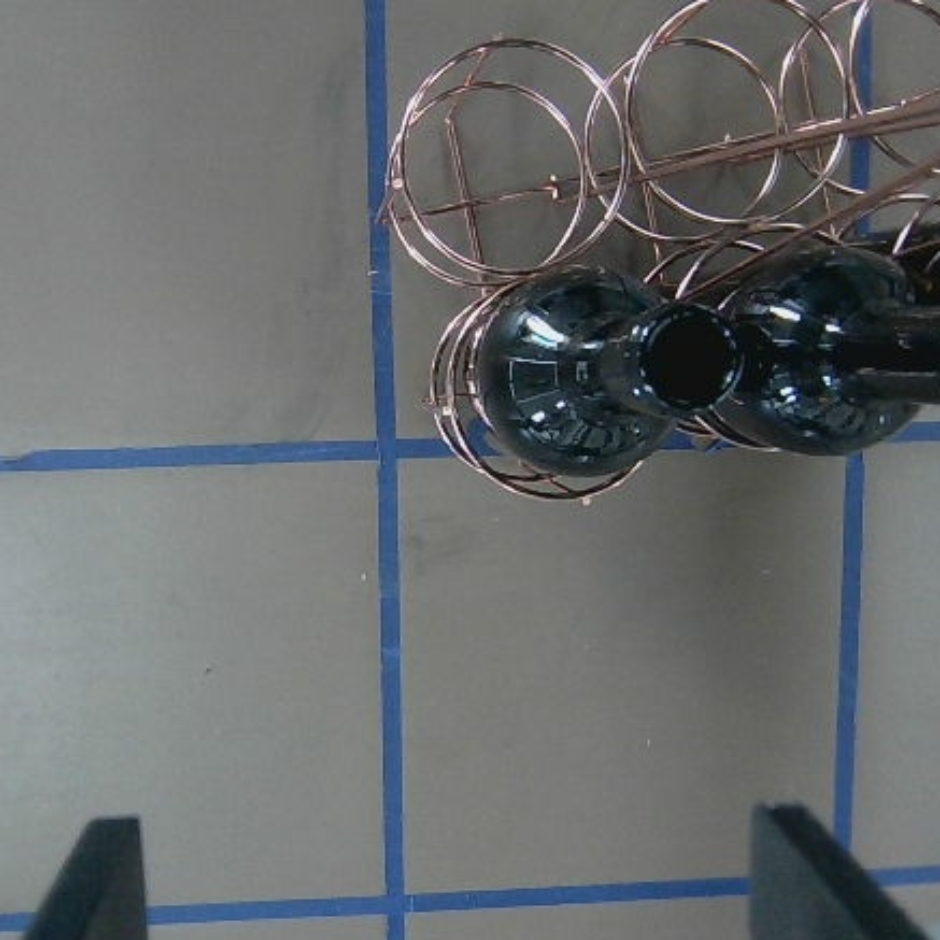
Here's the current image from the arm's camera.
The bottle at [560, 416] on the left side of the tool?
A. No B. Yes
A.
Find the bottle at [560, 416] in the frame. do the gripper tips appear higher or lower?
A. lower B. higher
A.
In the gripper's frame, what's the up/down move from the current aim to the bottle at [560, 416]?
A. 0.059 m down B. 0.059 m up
B.
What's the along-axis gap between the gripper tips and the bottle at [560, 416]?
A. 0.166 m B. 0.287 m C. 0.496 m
A.
